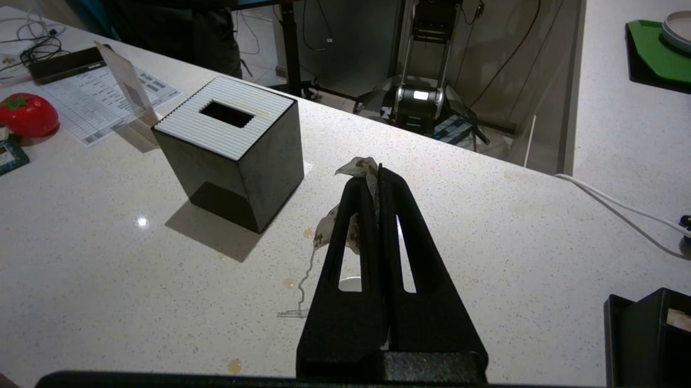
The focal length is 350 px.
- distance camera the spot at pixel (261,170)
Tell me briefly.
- Maybe 44.2 cm.
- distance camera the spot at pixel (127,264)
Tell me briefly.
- Maybe 48.2 cm.
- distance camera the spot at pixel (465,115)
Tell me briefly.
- Maybe 162.5 cm.
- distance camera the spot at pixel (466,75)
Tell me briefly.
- Maybe 166.2 cm.
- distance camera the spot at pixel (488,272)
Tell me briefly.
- Maybe 46.6 cm.
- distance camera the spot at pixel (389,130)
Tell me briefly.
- Maybe 65.0 cm.
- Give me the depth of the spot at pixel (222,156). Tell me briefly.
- It's 39.7 cm away.
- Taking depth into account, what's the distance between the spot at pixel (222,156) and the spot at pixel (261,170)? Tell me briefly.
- About 5.8 cm, straight-line.
